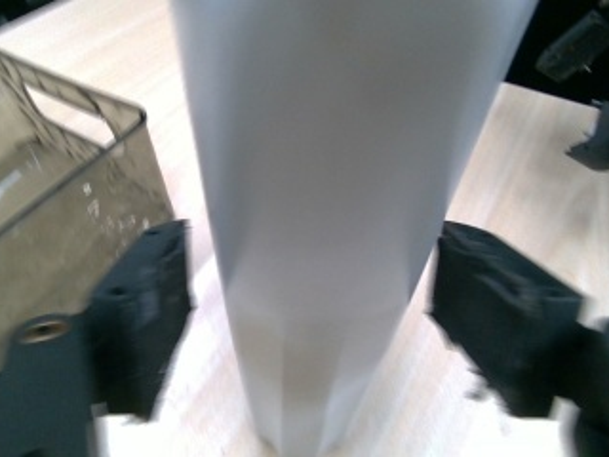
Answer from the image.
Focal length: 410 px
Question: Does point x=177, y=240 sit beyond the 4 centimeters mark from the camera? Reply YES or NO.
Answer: YES

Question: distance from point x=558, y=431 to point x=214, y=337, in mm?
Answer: 161 millimeters

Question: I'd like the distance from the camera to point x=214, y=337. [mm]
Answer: 208 millimeters

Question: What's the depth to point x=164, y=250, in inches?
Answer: 3.2 inches

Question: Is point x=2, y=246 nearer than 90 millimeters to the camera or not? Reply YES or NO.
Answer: NO

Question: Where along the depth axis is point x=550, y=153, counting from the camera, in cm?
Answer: 29.7 centimeters

